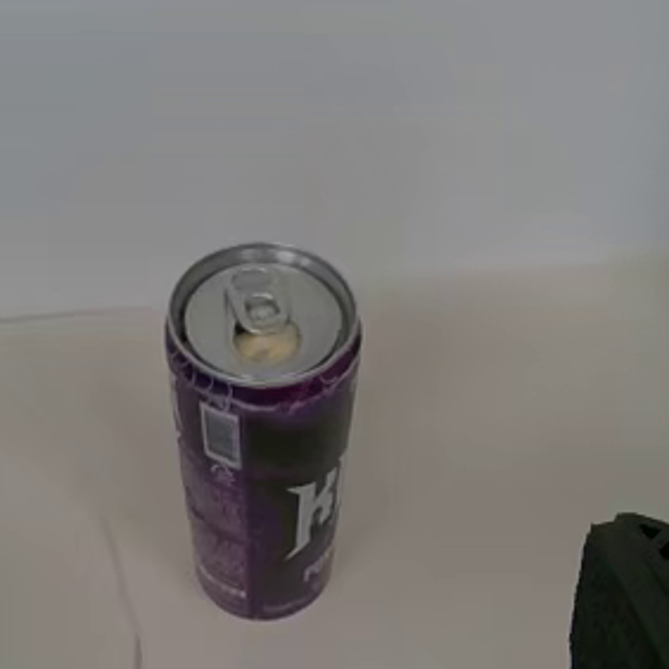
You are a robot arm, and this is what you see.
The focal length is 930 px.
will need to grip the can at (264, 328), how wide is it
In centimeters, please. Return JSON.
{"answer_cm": 5.1}
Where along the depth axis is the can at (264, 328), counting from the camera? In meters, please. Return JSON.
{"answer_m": 0.258}
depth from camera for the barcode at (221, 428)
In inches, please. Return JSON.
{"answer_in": 10.3}
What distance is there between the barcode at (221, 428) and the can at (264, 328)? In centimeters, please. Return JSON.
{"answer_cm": 3.0}
